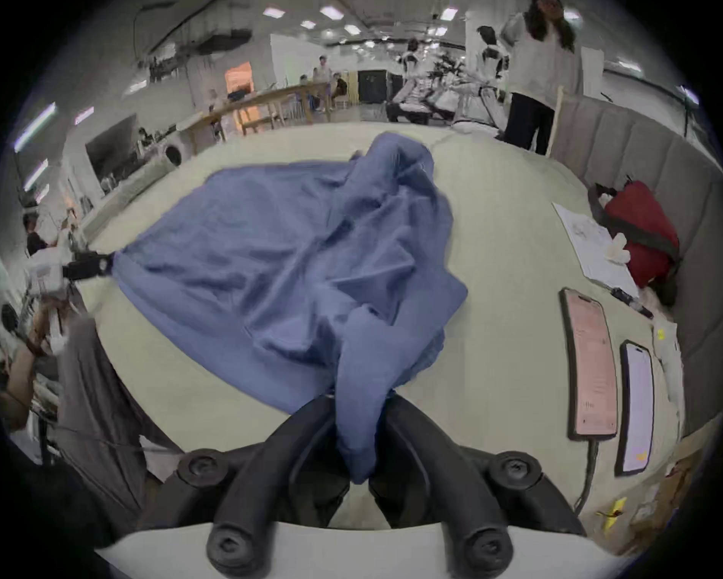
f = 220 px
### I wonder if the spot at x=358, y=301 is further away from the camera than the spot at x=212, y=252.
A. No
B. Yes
A

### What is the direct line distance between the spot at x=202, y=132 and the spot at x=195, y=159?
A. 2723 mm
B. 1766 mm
B

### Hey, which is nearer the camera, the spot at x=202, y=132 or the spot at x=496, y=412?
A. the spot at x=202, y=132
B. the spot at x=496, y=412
B

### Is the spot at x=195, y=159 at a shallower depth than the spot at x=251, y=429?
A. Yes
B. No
B

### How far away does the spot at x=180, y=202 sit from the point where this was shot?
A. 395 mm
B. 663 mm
A

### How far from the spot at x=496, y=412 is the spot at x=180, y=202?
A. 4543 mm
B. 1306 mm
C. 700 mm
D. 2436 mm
C

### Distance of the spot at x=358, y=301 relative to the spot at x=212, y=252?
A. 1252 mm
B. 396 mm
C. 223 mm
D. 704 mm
C

